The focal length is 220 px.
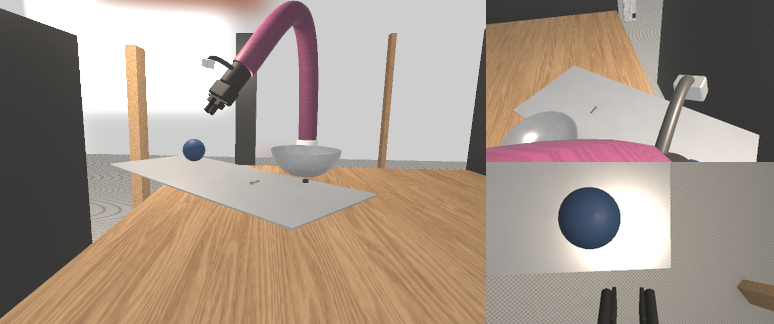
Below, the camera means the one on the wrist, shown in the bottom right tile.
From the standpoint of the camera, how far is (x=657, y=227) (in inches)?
11.64

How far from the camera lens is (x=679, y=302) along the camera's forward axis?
1.091 metres

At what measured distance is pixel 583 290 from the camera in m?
0.940

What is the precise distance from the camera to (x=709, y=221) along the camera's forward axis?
114.8 cm

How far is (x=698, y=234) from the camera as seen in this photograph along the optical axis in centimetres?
112.6

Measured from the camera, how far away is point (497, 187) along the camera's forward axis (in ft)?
0.763
